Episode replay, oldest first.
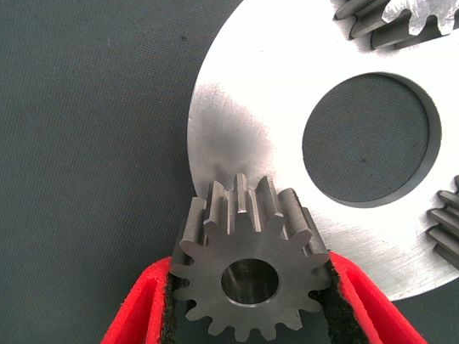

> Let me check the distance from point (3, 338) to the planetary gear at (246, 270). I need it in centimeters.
I'd say 15.4 cm.
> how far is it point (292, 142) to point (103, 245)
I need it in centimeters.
My estimate is 9.6 cm.
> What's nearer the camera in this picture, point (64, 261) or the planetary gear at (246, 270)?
The planetary gear at (246, 270) is in front.
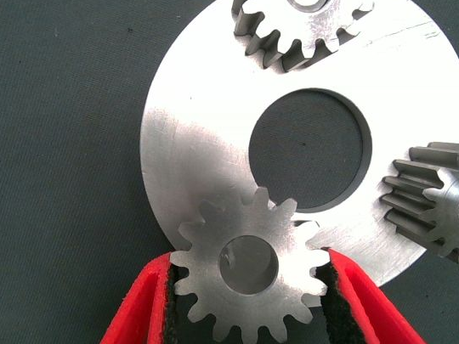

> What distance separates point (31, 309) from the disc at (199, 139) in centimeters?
Approximately 11.4 cm.
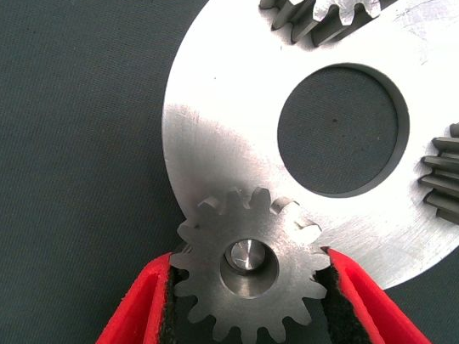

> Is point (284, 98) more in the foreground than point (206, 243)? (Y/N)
N
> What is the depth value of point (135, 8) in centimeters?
I'd say 12.8 cm.
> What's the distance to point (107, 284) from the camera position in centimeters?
Roughly 14.2 cm.
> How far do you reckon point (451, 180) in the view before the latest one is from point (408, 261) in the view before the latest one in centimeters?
About 5.0 cm.
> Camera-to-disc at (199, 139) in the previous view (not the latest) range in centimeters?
The disc at (199, 139) in the previous view (not the latest) sits about 13.4 cm away.
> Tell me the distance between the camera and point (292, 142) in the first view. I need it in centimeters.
I'd say 12.7 cm.
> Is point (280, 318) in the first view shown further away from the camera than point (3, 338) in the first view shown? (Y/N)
N
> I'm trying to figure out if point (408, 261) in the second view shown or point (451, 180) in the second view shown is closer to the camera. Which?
Point (451, 180) in the second view shown is the nearer one.
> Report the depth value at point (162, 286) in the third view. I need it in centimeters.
7.6 cm.
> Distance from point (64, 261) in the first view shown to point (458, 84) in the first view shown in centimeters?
Just about 17.9 cm.
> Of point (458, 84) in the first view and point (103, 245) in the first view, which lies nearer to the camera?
Point (458, 84) in the first view is closer to the camera.
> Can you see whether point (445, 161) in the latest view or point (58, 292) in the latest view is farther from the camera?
The farther one is point (58, 292) in the latest view.
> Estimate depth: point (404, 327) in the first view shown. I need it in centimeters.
About 6.6 cm from the camera.
